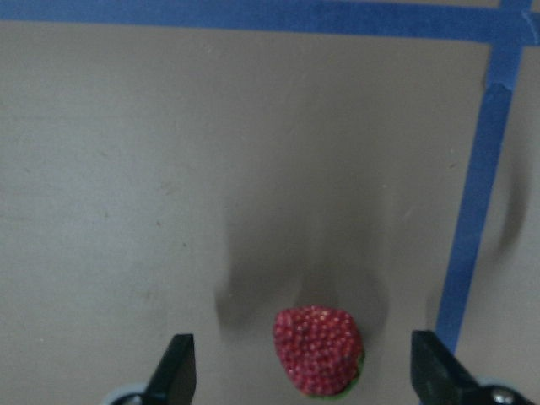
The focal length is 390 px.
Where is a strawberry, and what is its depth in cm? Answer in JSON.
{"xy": [317, 339], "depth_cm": 13.7}
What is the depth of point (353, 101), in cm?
13.3
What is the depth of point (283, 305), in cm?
15.7
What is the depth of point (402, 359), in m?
0.162
